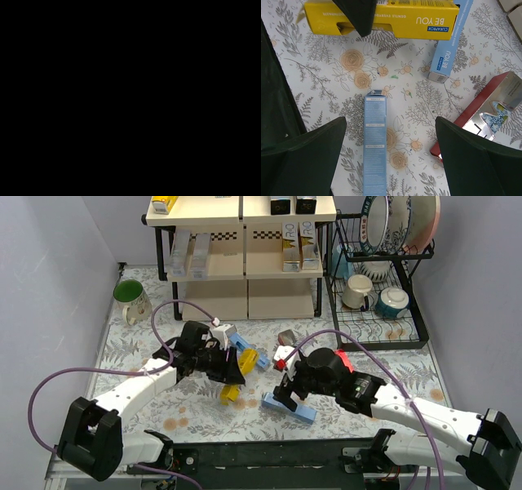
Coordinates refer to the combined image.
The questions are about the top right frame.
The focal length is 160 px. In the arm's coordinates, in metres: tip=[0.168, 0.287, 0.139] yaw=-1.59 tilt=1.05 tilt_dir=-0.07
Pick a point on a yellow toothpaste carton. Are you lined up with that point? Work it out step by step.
Yellow toothpaste carton: at (383, 19)
Spot straight below the gripper: (386, 123)
Offset right in the picture ~ -0.007 m
Offset up in the picture ~ 0.109 m
Picture right, in the arm's axes = (cos(yaw), sin(yaw)) = (cos(-1.59), sin(-1.59)) = (-0.019, -1.000)
Picture up, in the arm's axes = (-sin(yaw), cos(yaw)) = (1.000, -0.019)
Move = offset right * picture right + offset up * picture up = -0.007 * (-0.019, -1.000) + 0.109 * (1.000, -0.019) = (0.109, 0.005) m
New position = tip + move = (0.168, 0.287) + (0.109, 0.005) = (0.277, 0.292) m
Length of the move = sqrt(0.109**2 + 0.005**2) = 0.109 m
Lined up (within 0.02 m)? 0.109 >= 0.02, so no
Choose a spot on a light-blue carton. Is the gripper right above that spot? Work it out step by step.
Light-blue carton: at (375, 151)
Spot straight below the gripper: (386, 123)
Offset right in the picture ~ -0.015 m
Offset up in the picture ~ -0.039 m
Picture right, in the arm's axes = (cos(yaw), sin(yaw)) = (cos(-1.59), sin(-1.59)) = (-0.019, -1.000)
Picture up, in the arm's axes = (-sin(yaw), cos(yaw)) = (1.000, -0.019)
Move = offset right * picture right + offset up * picture up = -0.015 * (-0.019, -1.000) + (-0.039) * (1.000, -0.019) = (-0.039, 0.016) m
New position = tip + move = (0.168, 0.287) + (-0.039, 0.016) = (0.129, 0.303) m
Length of the move = sqrt((-0.039)**2 + 0.016**2) = 0.042 m
Lined up (within 0.02 m)? 0.042 >= 0.02, so no
